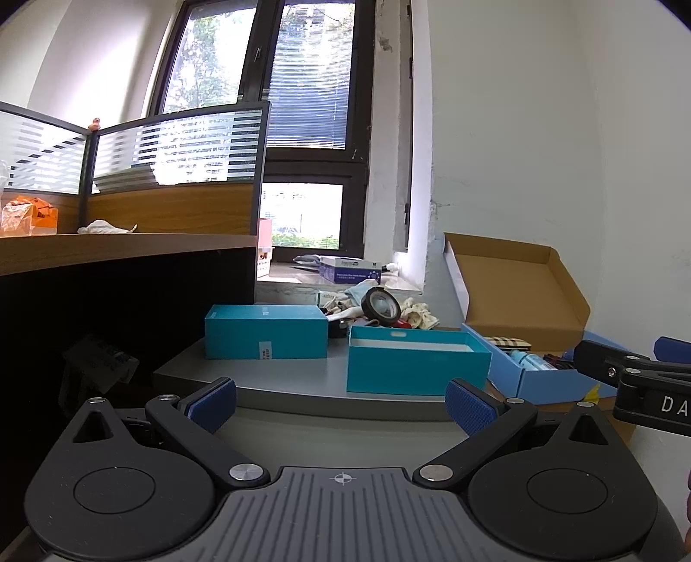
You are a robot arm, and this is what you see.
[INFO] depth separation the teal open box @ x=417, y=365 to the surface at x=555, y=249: 42.1 cm
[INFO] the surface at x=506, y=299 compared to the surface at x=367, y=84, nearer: the surface at x=506, y=299
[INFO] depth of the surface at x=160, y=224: 74.0 cm
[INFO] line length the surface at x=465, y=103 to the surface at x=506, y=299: 52.3 cm
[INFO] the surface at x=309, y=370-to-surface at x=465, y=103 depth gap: 30.2 cm
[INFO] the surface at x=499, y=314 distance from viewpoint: 61.0 cm
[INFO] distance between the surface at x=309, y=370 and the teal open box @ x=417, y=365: 13.7 cm
